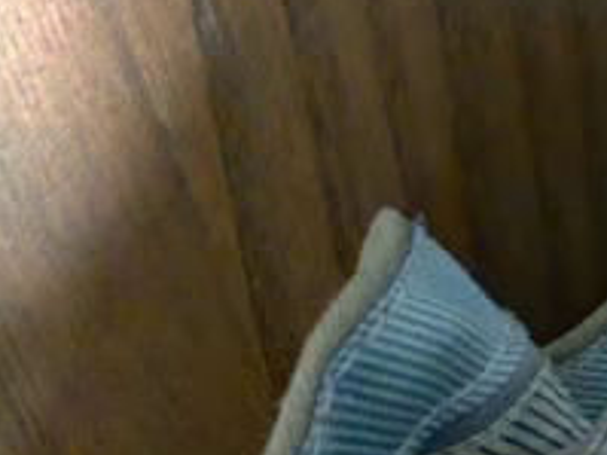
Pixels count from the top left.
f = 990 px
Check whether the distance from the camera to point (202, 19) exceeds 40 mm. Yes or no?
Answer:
Yes.
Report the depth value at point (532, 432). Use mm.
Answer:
89 mm.
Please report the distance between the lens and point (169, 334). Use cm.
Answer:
9.2 cm.
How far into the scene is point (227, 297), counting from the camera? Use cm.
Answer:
9.3 cm.
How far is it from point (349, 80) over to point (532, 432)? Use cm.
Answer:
3.6 cm.
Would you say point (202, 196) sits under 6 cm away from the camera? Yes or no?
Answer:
No.
